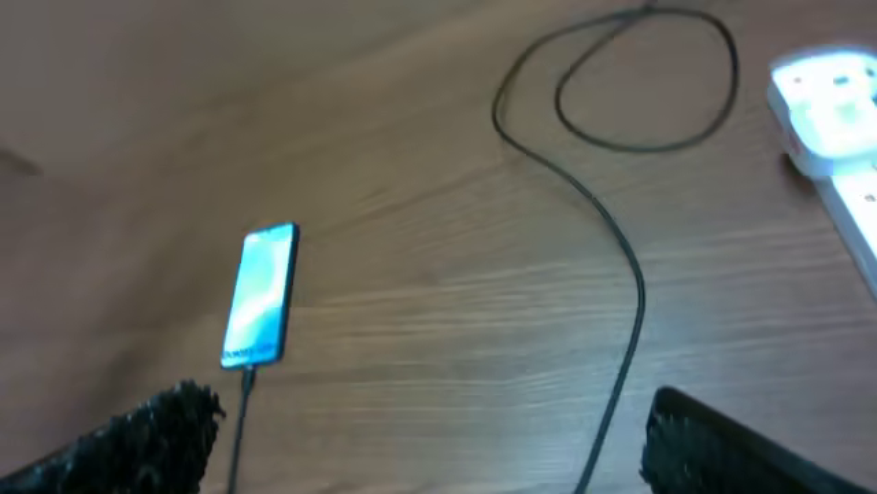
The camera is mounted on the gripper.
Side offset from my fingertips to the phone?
left 188 mm

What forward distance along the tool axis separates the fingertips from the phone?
360 mm

